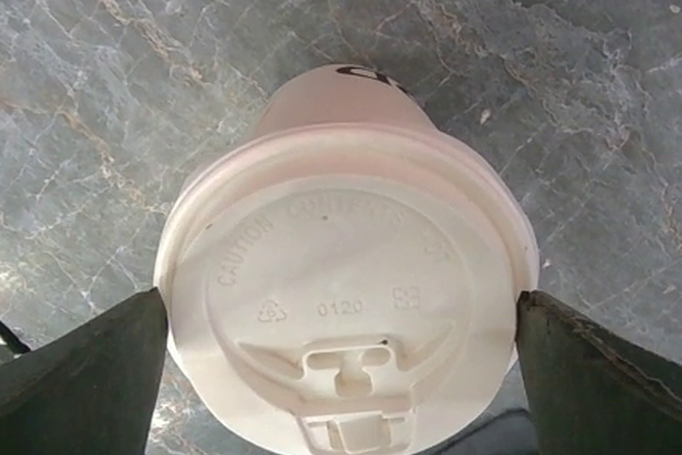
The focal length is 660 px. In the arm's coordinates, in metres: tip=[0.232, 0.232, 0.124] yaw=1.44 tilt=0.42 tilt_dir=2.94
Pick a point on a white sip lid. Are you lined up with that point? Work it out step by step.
White sip lid: at (347, 262)
Going straight down, the gripper lands at: (339, 305)
Gap right in the image ≈ 0.002 m
Gap up in the image ≈ 0.013 m
Image right, in the arm's axes = (cos(yaw), sin(yaw)) = (cos(1.44), sin(1.44)) = (0.130, 0.991)
Image up, in the arm's axes = (-sin(yaw), cos(yaw)) = (-0.991, 0.130)
Move = gap right × image right + gap up × image up = 0.002 × (0.130, 0.991) + 0.013 × (-0.991, 0.130) = (-0.013, 0.004) m
Target = tip + move = (0.232, 0.232) + (-0.013, 0.004) = (0.219, 0.236) m
Distance to move = √((-0.013)² + 0.004²) = 0.014 m
Lined up (within 0.02 m)? 0.014 < 0.02, so yes
